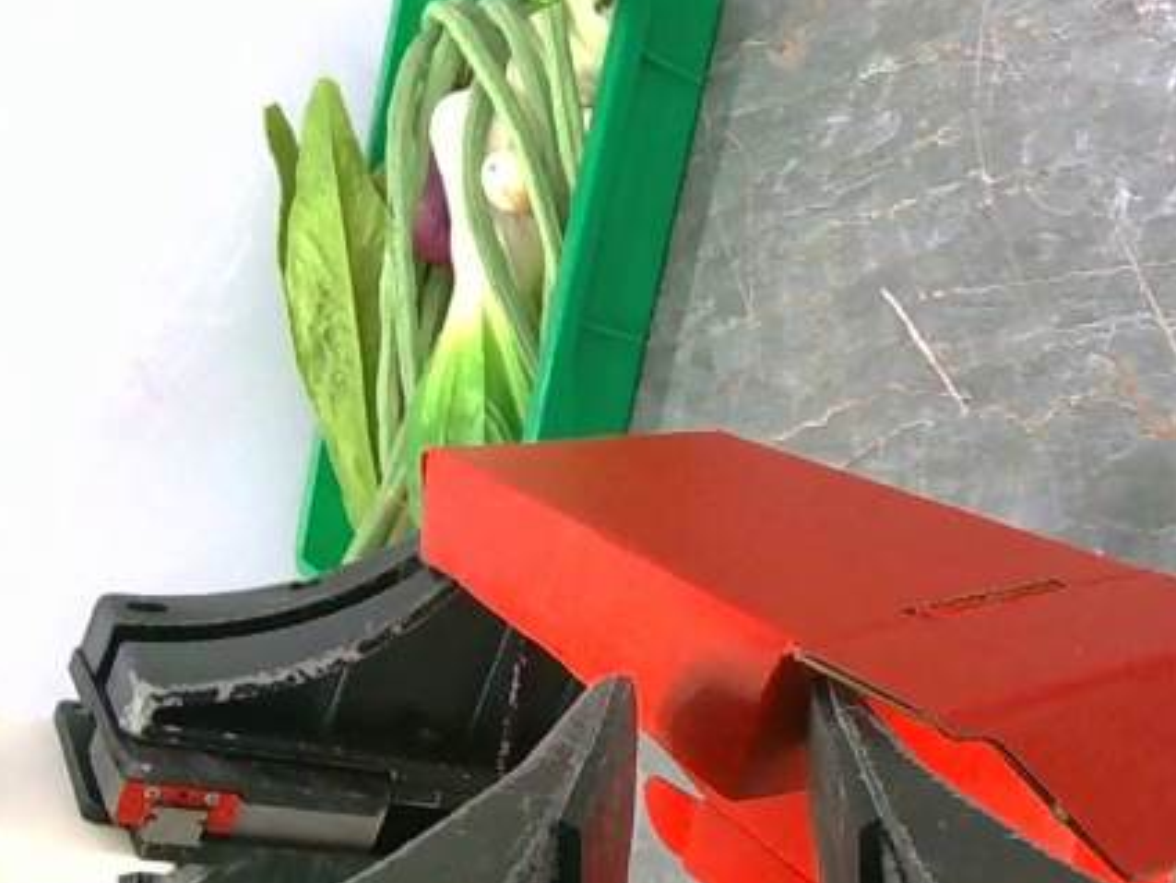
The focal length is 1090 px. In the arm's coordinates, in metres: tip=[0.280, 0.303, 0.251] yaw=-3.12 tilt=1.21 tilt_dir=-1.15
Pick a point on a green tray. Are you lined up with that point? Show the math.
Green tray: pixel (668, 17)
Going straight down, the gripper lands at: (717, 707)
Gap right in the image ≈ -0.227 m
Gap up in the image ≈ 0.323 m
Image right, in the arm's axes = (cos(yaw), sin(yaw)) = (cos(-3.12), sin(-3.12)) = (-1.000, -0.022)
Image up, in the arm's axes = (-sin(yaw), cos(yaw)) = (0.022, -1.000)
Move = gap right * image right + gap up * image up = -0.227 * (-1.000, -0.022) + 0.323 * (0.022, -1.000) = (0.234, -0.318) m
Goal = tip + move = (0.280, 0.303) + (0.234, -0.318) = (0.514, -0.015) m
Length of the move = sqrt(0.234^2 + (-0.318)^2) = 0.395 m
Lined up (within 0.02 m)? 0.395 >= 0.02, so no
